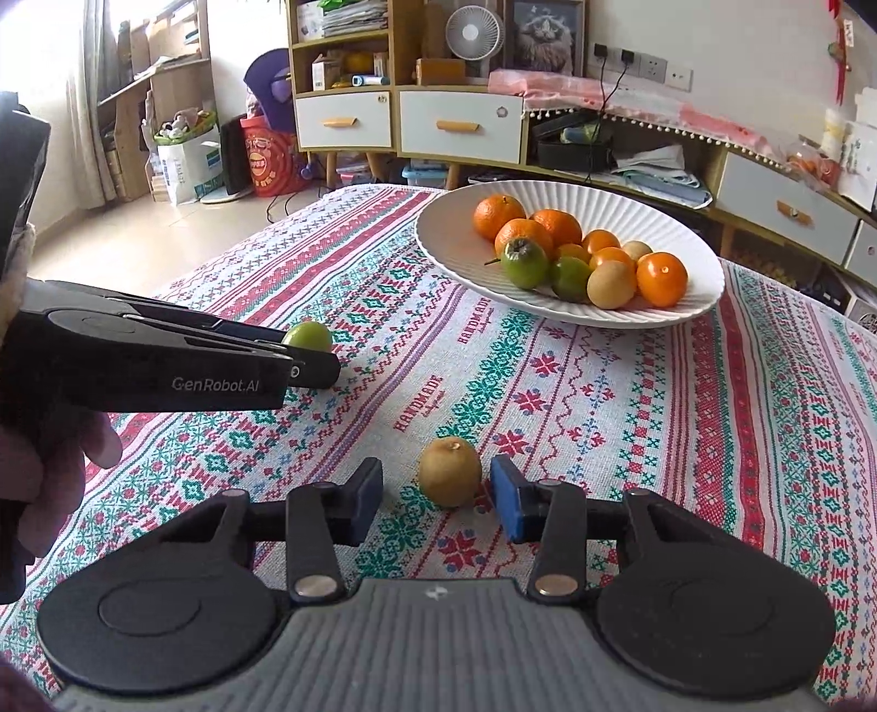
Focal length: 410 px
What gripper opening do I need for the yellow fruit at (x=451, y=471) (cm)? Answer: 1.8cm
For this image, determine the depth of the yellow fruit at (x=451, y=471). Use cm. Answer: 11.1cm
